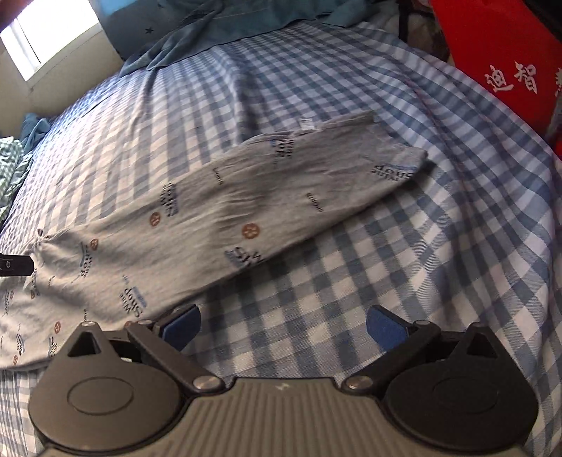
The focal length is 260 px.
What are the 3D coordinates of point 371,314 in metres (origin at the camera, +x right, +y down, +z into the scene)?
(0.044, 0.035, 0.123)

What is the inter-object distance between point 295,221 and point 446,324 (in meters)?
0.150

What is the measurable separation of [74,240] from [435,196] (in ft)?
1.370

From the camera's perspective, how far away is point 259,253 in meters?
0.211

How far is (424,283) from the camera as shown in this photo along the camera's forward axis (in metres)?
0.171

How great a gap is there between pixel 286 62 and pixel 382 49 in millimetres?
202

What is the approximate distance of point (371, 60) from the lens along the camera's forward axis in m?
0.370

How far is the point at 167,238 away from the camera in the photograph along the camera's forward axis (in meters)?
0.234

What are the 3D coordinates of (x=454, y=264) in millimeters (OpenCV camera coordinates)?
(132, 15, 172)

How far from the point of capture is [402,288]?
18.4cm

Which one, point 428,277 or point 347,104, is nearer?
point 428,277

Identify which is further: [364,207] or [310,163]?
[310,163]

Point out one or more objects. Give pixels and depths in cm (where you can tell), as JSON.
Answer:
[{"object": "pants", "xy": [246, 204], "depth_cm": 23.5}, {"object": "red bag", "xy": [499, 52]}]

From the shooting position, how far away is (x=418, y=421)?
39mm

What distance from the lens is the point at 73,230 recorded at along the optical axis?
10.47 inches

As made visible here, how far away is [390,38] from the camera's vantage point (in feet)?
1.226

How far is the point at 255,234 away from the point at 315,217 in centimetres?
5.4

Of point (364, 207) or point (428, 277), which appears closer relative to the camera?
point (428, 277)
